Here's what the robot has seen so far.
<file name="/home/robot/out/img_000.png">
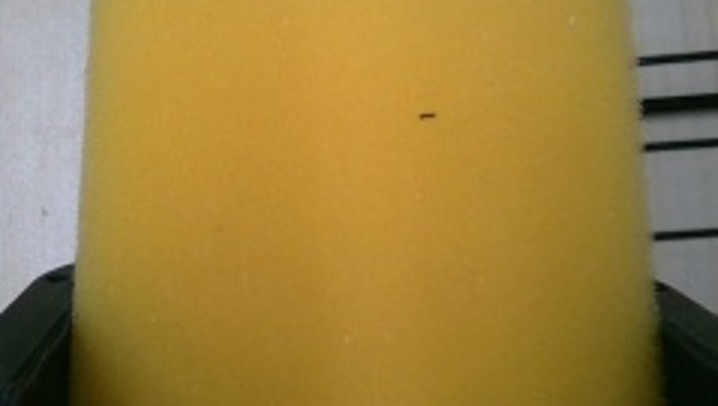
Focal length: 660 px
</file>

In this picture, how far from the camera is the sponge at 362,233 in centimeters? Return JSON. {"estimate_cm": 7}
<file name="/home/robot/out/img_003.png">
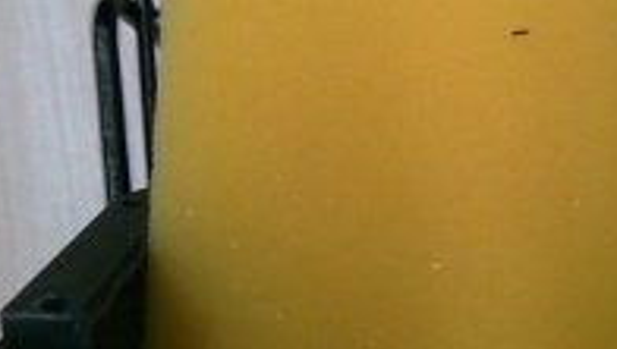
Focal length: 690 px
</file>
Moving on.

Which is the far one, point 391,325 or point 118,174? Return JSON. {"estimate": "point 118,174"}
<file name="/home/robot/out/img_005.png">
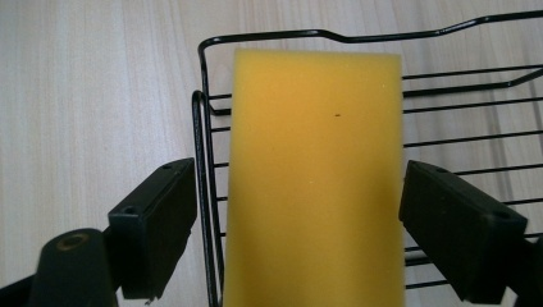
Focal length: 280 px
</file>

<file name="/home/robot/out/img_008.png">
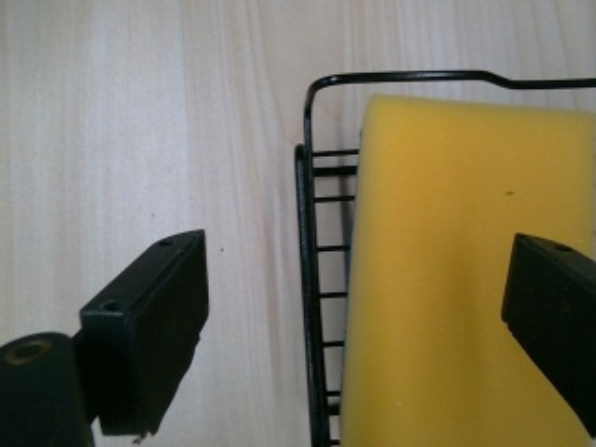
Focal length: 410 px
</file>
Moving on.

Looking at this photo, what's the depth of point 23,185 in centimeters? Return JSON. {"estimate_cm": 19}
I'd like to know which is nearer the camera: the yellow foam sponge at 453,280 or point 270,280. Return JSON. {"estimate": "yellow foam sponge at 453,280"}
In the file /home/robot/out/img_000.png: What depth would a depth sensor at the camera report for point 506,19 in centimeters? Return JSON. {"estimate_cm": 7}
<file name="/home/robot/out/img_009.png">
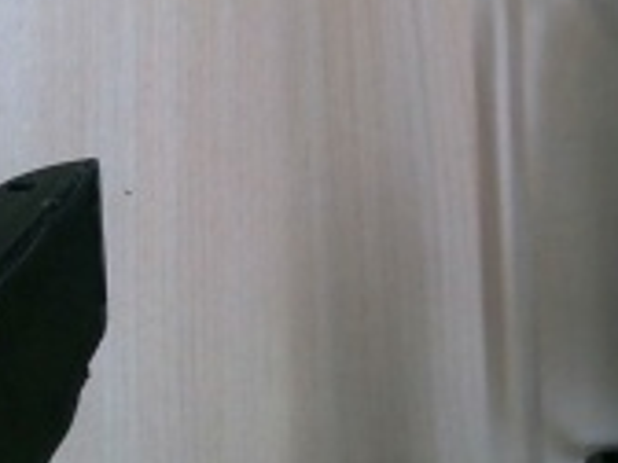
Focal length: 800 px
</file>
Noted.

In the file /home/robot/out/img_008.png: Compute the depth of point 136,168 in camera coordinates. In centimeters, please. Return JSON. {"estimate_cm": 19}
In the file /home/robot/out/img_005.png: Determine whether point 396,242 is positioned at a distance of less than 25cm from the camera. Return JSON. {"estimate": true}
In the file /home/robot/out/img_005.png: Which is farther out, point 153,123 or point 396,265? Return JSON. {"estimate": "point 153,123"}
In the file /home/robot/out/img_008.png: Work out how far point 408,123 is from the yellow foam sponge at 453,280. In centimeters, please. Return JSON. {"estimate_cm": 5}
